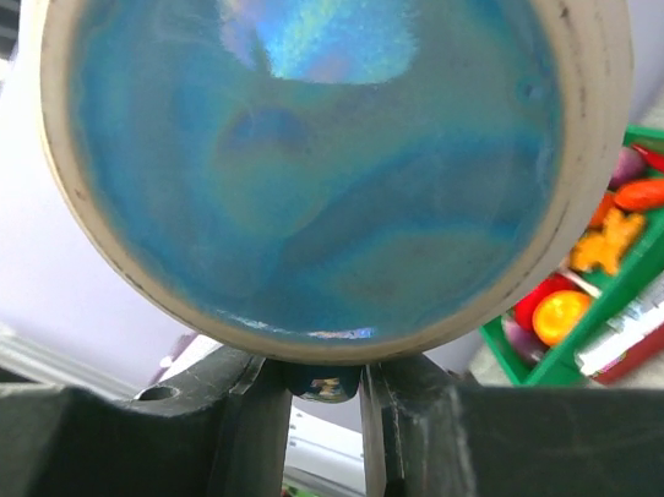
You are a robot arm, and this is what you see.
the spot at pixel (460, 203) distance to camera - 8.2 centimeters
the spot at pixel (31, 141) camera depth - 76.4 centimeters
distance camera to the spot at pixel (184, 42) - 7.4 centimeters
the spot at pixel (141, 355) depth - 86.7 centimeters
